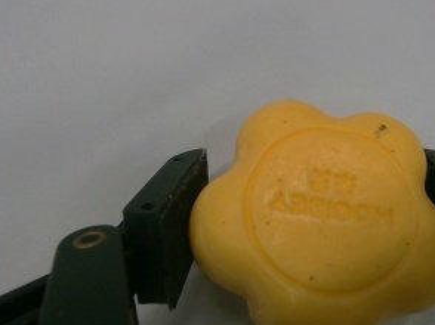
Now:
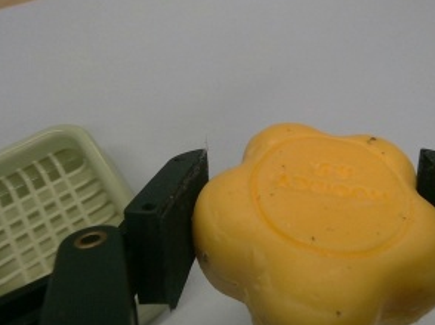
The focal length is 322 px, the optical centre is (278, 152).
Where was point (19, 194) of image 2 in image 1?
out of view
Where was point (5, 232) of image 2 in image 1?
out of view
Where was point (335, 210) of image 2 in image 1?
moved
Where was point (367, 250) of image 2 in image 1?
moved
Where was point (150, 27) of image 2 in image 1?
out of view
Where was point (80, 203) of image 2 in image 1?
out of view
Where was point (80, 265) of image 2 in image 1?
on the gripper
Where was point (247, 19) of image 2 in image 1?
out of view
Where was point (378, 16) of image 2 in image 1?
out of view
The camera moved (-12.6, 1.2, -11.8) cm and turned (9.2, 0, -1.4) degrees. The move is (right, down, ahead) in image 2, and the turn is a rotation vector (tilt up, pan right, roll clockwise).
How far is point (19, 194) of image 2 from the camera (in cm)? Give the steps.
Match in image 1: out of view, so can't triangulate
Estimated depth ≈ 18.4 cm
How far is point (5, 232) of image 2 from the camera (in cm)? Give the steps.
Match in image 1: out of view, so can't triangulate
Estimated depth ≈ 17.1 cm
